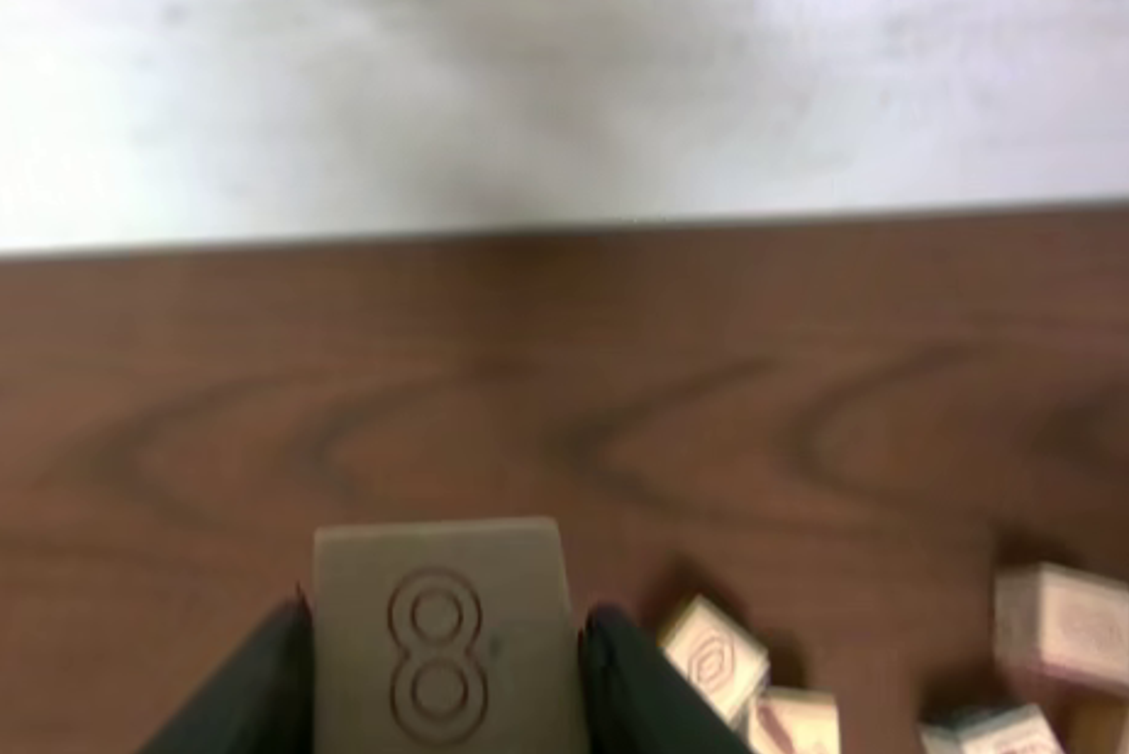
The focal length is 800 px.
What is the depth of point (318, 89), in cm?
27.4
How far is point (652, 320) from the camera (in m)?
0.349
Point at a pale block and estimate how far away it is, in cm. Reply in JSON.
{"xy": [1066, 630], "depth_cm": 26.8}
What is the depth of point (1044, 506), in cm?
31.2
